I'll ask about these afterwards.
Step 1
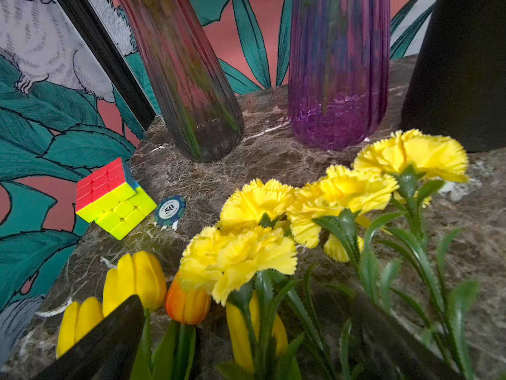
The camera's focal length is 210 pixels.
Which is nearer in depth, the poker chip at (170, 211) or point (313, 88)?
point (313, 88)
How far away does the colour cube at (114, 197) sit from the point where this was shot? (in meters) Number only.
0.217
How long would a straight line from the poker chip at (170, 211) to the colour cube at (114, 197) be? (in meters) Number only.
0.058
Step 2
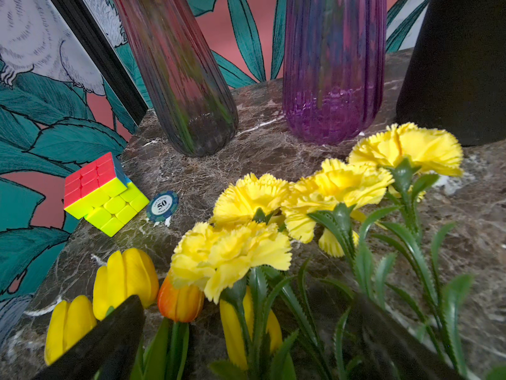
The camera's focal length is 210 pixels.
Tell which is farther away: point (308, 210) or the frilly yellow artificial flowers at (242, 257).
point (308, 210)
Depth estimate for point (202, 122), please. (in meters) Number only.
0.254
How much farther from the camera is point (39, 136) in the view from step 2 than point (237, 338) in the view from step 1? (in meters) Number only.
0.150
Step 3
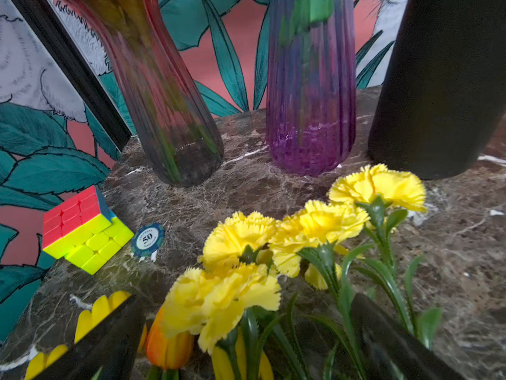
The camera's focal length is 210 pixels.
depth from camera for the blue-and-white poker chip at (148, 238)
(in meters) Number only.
0.241
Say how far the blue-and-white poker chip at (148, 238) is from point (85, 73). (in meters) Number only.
0.313
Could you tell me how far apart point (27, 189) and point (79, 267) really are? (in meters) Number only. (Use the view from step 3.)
0.155
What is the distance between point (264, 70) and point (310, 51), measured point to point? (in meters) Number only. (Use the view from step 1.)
0.227
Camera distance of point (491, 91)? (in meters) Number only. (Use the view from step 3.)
0.170
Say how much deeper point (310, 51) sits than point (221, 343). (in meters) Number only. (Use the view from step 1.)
0.034
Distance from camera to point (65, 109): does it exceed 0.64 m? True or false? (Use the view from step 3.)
False
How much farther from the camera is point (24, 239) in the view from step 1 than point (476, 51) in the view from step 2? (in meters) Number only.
0.085
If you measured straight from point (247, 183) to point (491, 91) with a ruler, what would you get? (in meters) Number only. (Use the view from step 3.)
0.228
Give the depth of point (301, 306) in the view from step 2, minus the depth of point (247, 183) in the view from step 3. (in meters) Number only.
-0.128
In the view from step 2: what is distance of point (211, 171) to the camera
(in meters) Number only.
0.265
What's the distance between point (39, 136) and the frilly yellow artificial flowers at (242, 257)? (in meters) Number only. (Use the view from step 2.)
0.339
